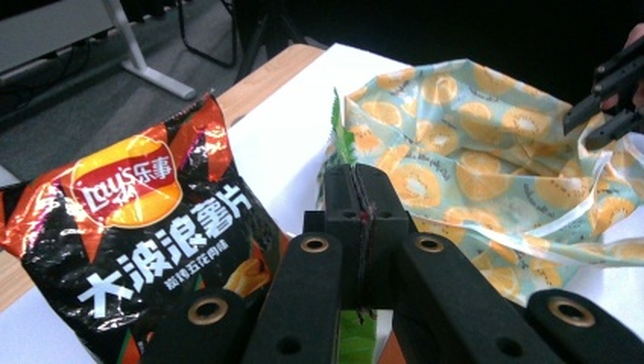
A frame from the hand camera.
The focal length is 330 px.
Of the point at (66, 246) and the point at (293, 140), the one farther from the camera is the point at (293, 140).
Between the point at (126, 276) and the point at (621, 178), the one lying at greater depth is the point at (621, 178).
The distance from the camera to the point at (450, 213) comes out to 27.5 centimeters.
